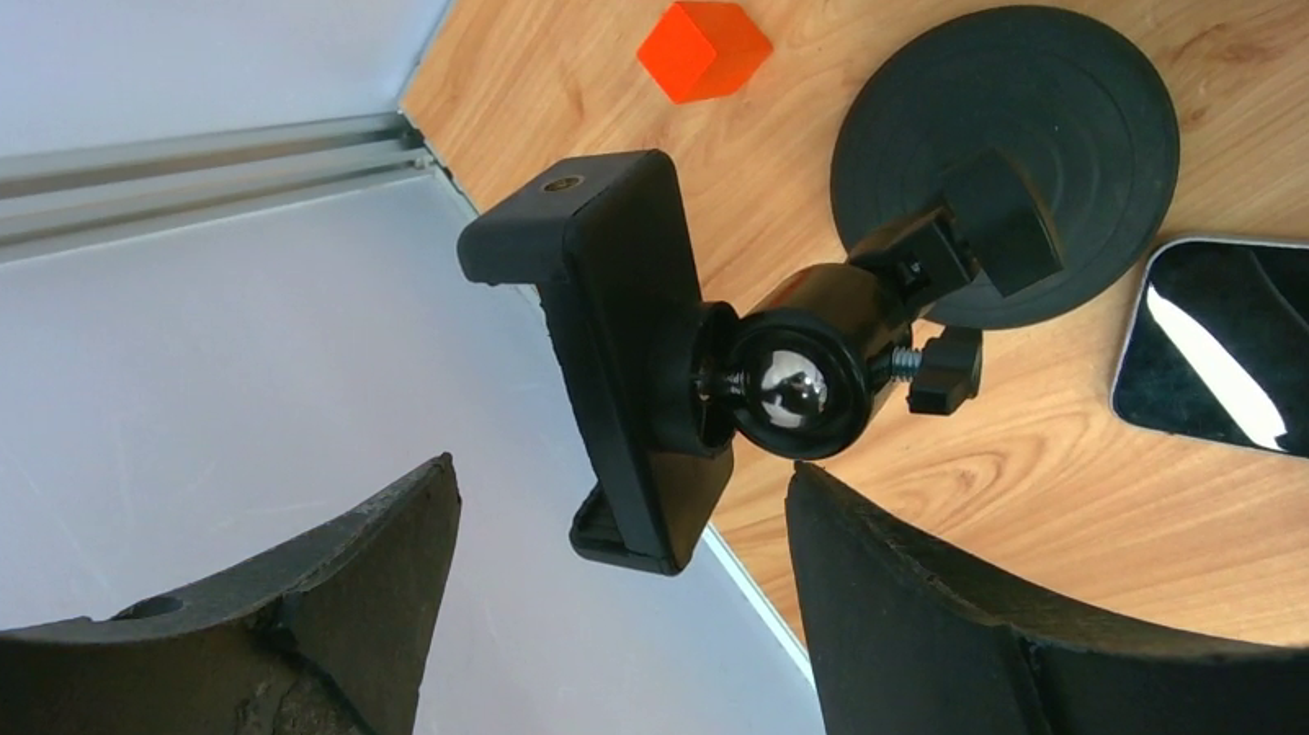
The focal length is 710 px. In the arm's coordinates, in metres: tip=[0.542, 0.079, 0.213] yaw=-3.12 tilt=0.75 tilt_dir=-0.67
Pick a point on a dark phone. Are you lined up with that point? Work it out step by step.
Dark phone: pixel (1210, 386)
Spot straight below the gripper: (622, 468)
Gap right in the picture ≈ 0.113 m
Gap up in the picture ≈ -0.020 m (measured parallel to the ground, though from here the point appears above the landing spot)
Picture right, in the arm's axes = (cos(yaw), sin(yaw)) = (cos(-3.12), sin(-3.12)) = (-1.000, -0.022)
Picture up, in the arm's axes = (-sin(yaw), cos(yaw)) = (0.022, -1.000)
Move = gap right × picture right + gap up × picture up = 0.113 × (-1.000, -0.022) + (-0.020) × (0.022, -1.000) = (-0.113, 0.018) m
Goal = tip + move = (0.542, 0.079) + (-0.113, 0.018) = (0.429, 0.097) m
Length of the move = √((-0.113)² + 0.018²) = 0.114 m
Lined up (within 0.02 m)? 0.114 ≥ 0.02, so no
